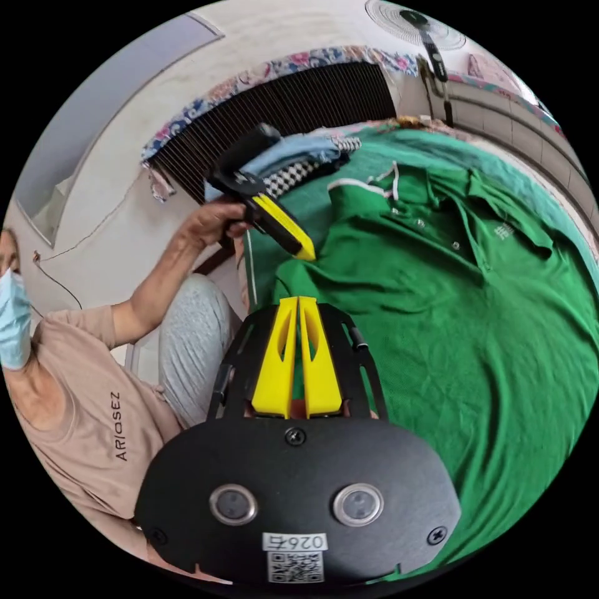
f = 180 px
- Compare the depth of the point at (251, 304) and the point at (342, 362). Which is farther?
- The point at (251, 304).
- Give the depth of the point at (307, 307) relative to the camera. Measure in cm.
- Approx. 10.9 cm.
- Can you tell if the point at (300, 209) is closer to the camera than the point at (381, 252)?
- No.
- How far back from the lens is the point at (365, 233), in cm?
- Approx. 24.3 cm.
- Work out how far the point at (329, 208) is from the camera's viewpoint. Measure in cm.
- Approx. 35.7 cm.
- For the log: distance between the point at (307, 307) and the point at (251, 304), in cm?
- Approx. 21.4 cm.
